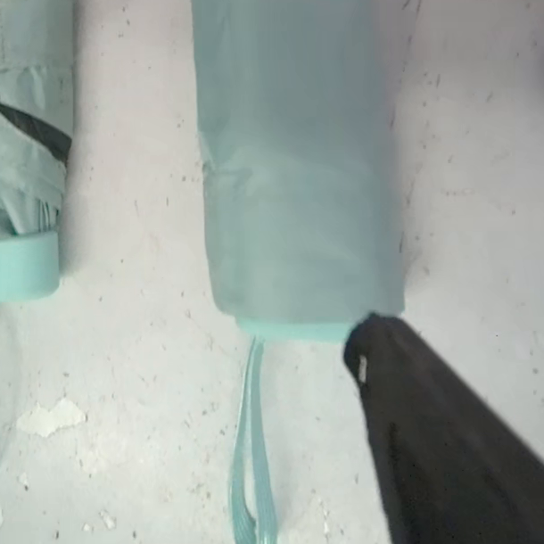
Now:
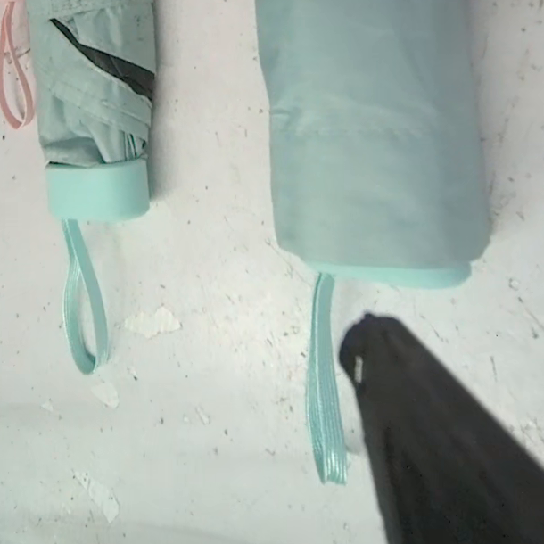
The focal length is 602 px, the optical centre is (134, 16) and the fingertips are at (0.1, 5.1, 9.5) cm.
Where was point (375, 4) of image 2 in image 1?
[320, 70]
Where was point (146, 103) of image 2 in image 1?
[62, 170]
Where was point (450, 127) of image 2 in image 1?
[382, 187]
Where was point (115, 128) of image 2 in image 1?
[31, 197]
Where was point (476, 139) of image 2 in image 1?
[392, 200]
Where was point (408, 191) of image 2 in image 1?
[350, 247]
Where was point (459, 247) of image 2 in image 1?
[391, 299]
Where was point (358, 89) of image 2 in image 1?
[306, 150]
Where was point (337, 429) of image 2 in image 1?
[268, 504]
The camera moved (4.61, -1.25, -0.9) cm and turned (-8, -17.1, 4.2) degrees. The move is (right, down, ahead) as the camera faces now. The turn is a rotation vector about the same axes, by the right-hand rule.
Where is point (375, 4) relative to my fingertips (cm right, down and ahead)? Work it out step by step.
Match in image 1: (320, 70)
Lens distortion: small
Without the rotation = (320, 70) rotated by (8, 17.1, -4.2) degrees = (545, -36)
Shift in x = 545 − 375 = 170 px
Pixels from centre = 545 − 134 = 411 px
Depth = (focal length × move right − pixels from centre × move ahead) / shift = (602 × 4.61 − 411 × (-0.9)) / 170 = (2775.22 − (-369.9)) / 170 = 3145.12 / 170 = 18.5 cm
Right of the camera = (x − centre x) × depth / focal length = (375 − 134) × 18.5 / 602 = 7.4 cm
Down from the camera = (y − centre y) × depth / focal length = (4 − 16) × 18.5 / 602 = -0.4 cm
Offset = (right, down, depth) − fingertips = (7.4, -0.4, 18.5) − (0.1, 5.1, 9.5) = (7.3, -5.5, 9.0) cm
Between the fingers? no
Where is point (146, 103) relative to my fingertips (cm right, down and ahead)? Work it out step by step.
Match in image 1: (62, 170)
Lens distortion: small
Without the rotation = (62, 170) rotated by (8, 17.1, -4.2) degrees = (251, 82)
Shift in x = 251 − 146 = 105 px
Pixels from centre = 251 − 134 = 117 px
Depth = (focal length × move right − pixels from centre × move ahead) / shift = (602 × 4.61 − 117 × (-0.9)) / 105 = (2775.22 − (-105.3)) / 105 = 2880.52 / 105 = 27.4 cm
Right of the camera ≈ 0.6 cm
Down from the camera ≈ 3.7 cm
Offset = (right, down, depth) − fingertips = (0.6, 3.7, 27.4) − (0.1, 5.1, 9.5) = (0.5, -1.4, 17.9) cm
Between the fingers? no
